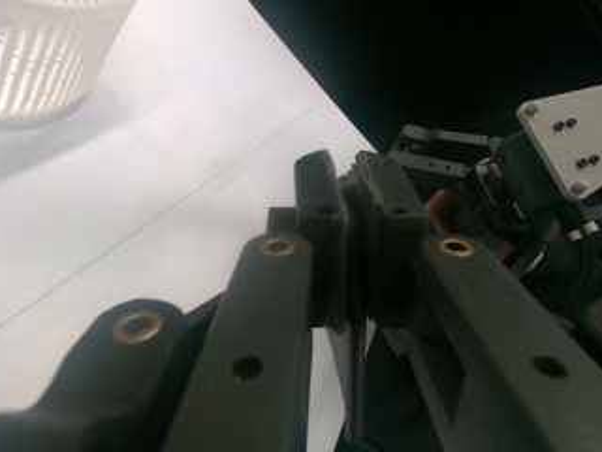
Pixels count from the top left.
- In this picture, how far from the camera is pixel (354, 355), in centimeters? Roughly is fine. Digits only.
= 10
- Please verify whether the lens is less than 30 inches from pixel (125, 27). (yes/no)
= yes
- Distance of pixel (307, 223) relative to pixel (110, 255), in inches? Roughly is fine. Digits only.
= 8
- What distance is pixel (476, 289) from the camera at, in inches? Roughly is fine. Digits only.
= 3
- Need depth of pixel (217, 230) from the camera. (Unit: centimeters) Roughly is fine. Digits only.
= 31
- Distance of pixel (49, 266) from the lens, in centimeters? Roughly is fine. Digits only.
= 22
